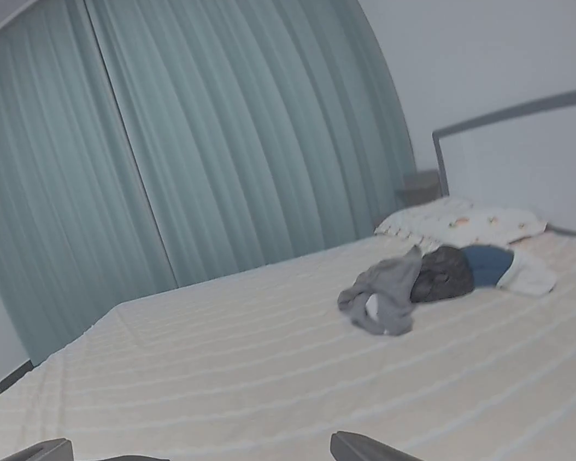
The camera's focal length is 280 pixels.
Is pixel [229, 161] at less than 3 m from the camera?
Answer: yes
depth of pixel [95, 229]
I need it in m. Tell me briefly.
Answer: I'd say 1.64 m.
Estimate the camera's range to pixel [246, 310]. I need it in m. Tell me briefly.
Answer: It's about 0.89 m away.
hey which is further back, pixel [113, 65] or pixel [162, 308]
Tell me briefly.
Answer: I think pixel [113, 65].
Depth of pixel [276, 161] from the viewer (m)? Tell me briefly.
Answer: Roughly 1.78 m from the viewpoint.
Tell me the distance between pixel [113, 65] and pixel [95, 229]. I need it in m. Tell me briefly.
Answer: Just about 1.14 m.
